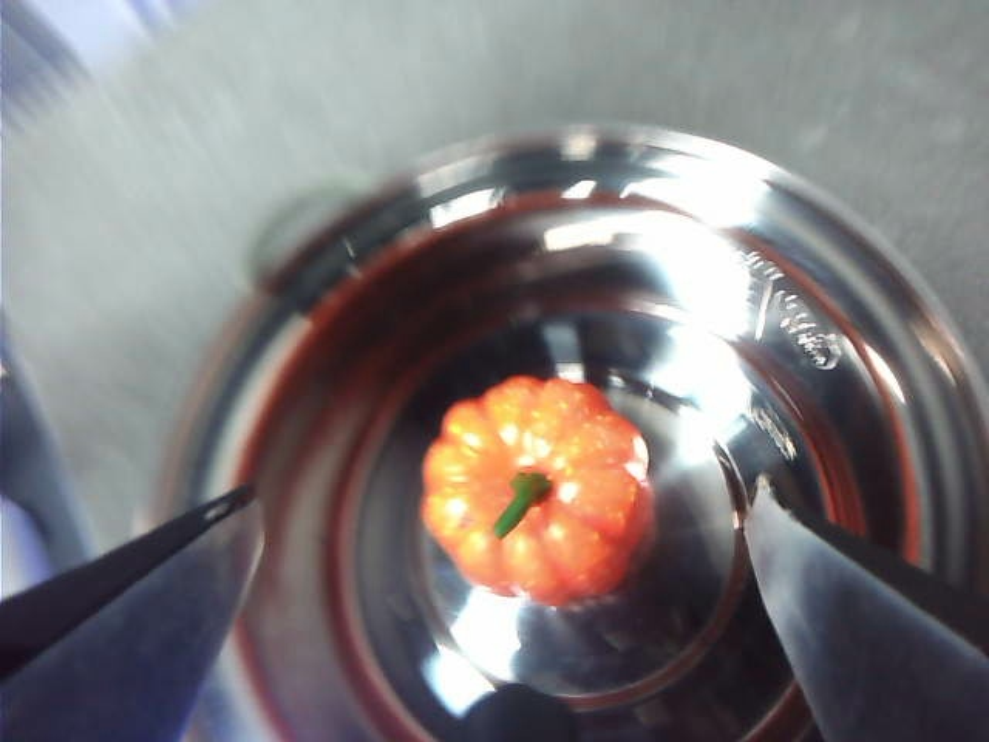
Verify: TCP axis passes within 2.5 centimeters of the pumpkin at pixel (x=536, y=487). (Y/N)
N.
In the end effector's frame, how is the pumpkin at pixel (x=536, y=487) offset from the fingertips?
Right 1.0 centimeters; down 4.0 centimeters; forward 7.2 centimeters.
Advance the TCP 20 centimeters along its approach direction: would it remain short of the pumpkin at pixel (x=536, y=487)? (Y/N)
N.
